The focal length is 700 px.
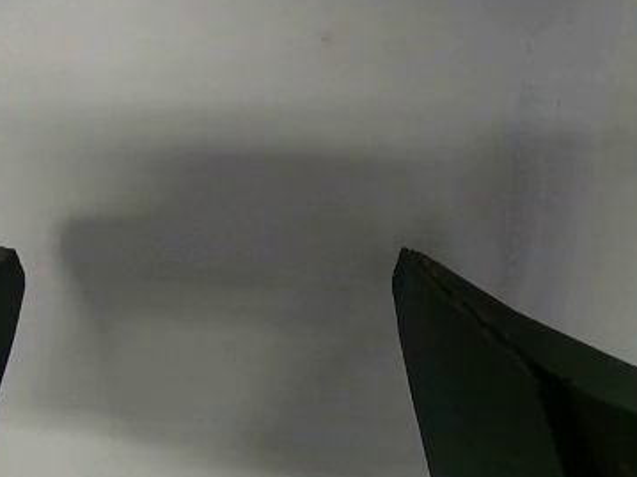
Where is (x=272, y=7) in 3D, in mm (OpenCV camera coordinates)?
(-9, -47, 138)

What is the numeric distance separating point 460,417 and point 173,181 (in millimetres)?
79

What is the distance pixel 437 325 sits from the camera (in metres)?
0.125

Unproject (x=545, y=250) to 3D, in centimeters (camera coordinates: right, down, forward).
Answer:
(4.8, 0.2, 15.5)

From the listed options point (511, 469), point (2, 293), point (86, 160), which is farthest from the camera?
point (86, 160)

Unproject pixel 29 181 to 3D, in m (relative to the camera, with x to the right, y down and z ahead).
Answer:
(-0.068, -0.013, 0.157)

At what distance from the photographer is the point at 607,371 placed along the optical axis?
90 mm

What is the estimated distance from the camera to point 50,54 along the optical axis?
5.69 inches

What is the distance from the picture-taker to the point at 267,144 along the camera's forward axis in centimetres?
15.0

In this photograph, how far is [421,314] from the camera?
135 millimetres

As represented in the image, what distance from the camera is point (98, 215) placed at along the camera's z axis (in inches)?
6.26

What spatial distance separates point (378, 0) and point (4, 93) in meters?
0.085

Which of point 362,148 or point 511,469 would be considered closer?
point 511,469

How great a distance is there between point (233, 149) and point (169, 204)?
2.0cm

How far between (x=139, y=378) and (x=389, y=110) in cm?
9.2

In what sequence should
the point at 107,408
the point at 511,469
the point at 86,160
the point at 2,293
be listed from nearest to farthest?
the point at 511,469
the point at 2,293
the point at 86,160
the point at 107,408

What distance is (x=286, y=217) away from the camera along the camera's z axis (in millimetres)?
156

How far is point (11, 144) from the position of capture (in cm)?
15.3

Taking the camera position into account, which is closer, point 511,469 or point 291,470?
point 511,469

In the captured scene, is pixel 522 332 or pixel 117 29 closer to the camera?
pixel 522 332

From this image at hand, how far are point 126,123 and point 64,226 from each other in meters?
0.031

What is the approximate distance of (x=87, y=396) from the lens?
0.179 meters

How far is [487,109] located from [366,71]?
0.025 metres
